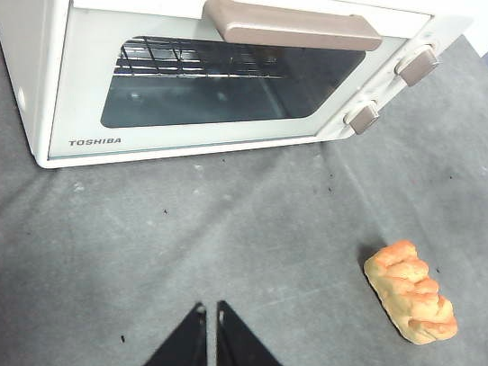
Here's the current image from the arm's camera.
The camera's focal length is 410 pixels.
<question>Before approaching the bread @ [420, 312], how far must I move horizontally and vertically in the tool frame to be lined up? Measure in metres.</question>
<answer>right by 0.201, then down by 0.155</answer>
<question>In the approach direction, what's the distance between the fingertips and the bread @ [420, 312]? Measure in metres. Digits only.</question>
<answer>0.225</answer>
